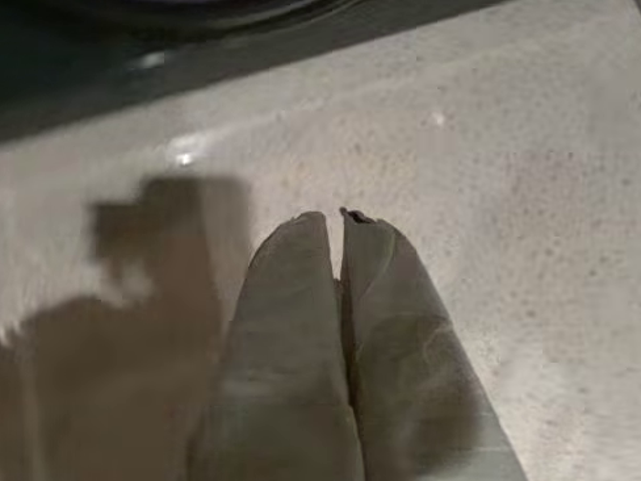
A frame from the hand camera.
the depth at point (380, 42)? Roughly is fine. Tell me briefly. Answer: 42 cm.
From this vantage point, how far off is point (197, 117)? Roughly is fine. Answer in a sentence. Answer: It's roughly 41 cm from the lens.
Tell me the distance from the camera to point (251, 88). Roughly is fine. Tell me briefly. Answer: Depth: 41 cm.
Looking at this photo, what's the depth of point (606, 339)? Roughly is fine. Answer in a sentence. Answer: It's about 39 cm away.
